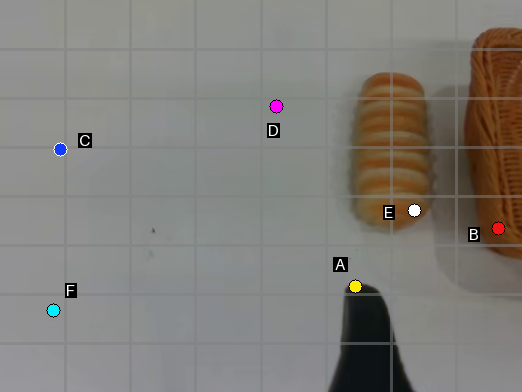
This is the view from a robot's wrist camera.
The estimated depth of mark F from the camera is 43.6 centimetres.
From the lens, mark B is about 39.8 centimetres away.
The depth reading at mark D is 52.4 centimetres.
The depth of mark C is 49.2 centimetres.
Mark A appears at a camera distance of 45.5 centimetres.
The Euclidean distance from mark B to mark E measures 7.0 centimetres.
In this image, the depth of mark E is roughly 45.1 centimetres.
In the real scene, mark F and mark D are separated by 25.9 centimetres, point to point.
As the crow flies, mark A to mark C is 27.8 centimetres.
